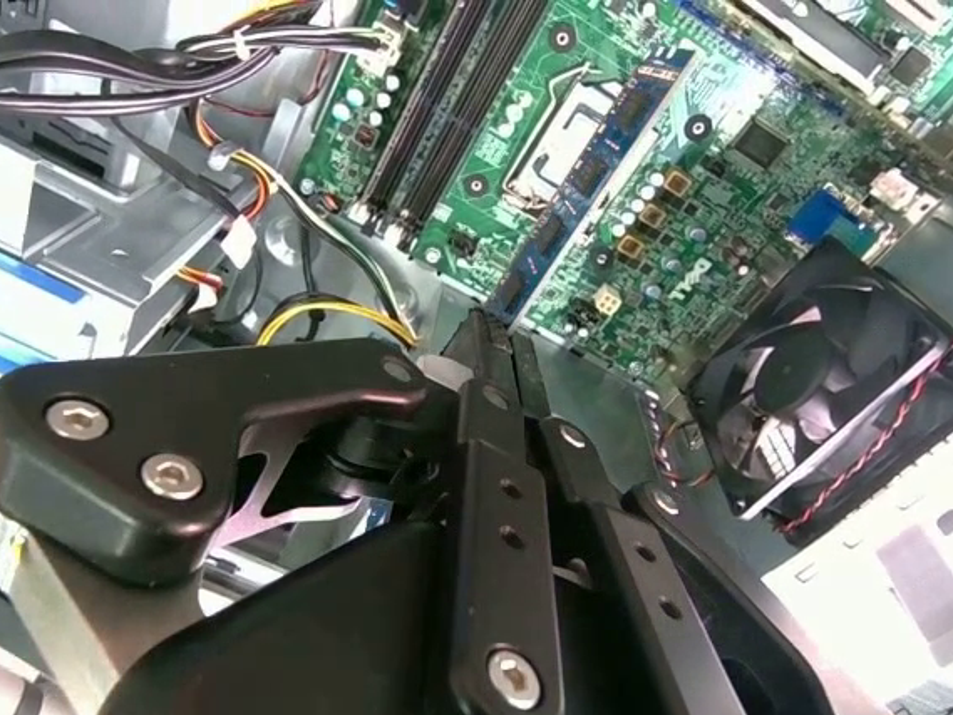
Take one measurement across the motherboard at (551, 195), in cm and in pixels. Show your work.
Actual size ≈ 27.4 cm
Endpoints: (330, 195), (938, 195)
Apparent size = 938 − 330 = 608 px
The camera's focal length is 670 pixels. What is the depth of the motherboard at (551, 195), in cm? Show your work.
Depth = focal length × actual size / apparent size = 670 × 27.4 / 608 = 30.2 cm
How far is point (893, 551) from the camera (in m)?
0.369
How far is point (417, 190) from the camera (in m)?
0.325
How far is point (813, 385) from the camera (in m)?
0.247
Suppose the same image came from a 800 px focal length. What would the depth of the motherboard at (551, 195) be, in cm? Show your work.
Depth = focal length × actual size / apparent size = 800 × 27.4 / 608 = 36.1 cm
